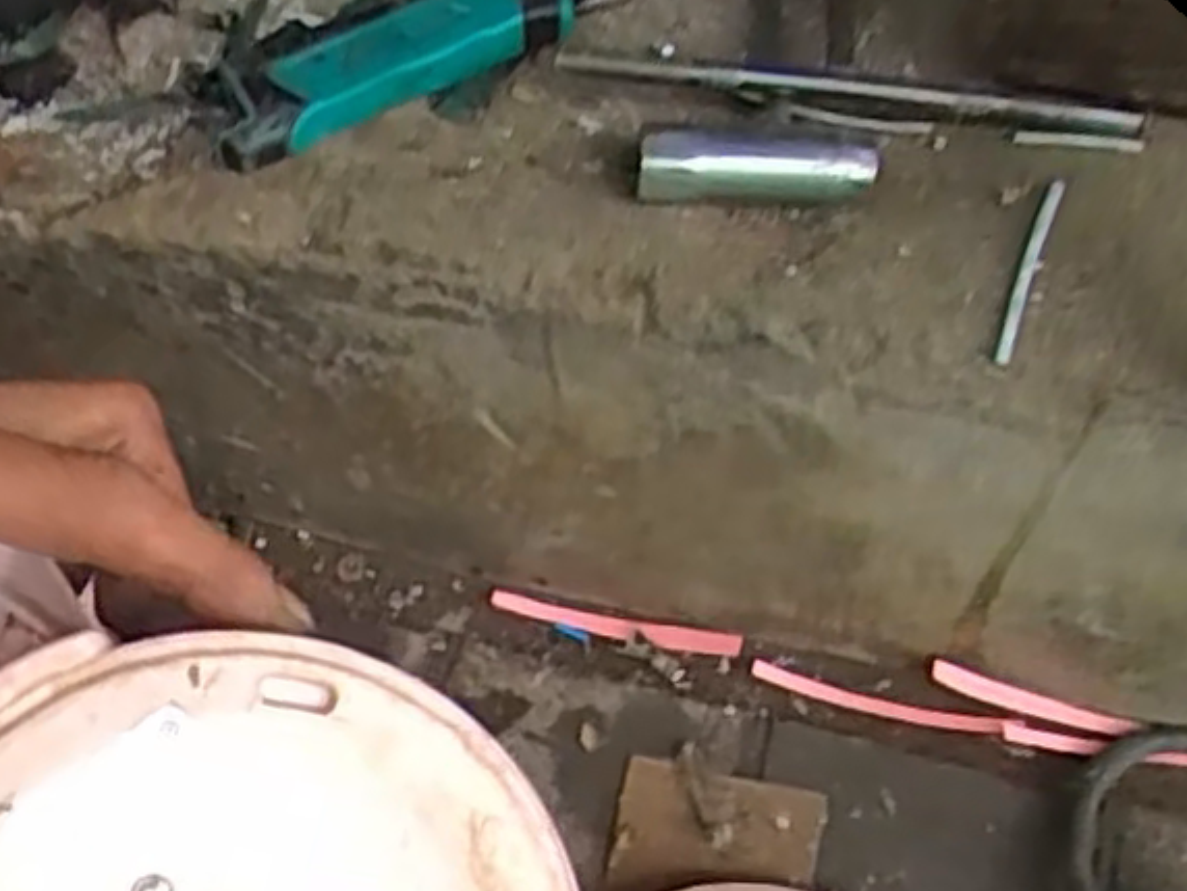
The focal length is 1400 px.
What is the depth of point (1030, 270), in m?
0.378
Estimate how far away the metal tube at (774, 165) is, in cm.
40.2
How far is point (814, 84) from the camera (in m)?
0.407
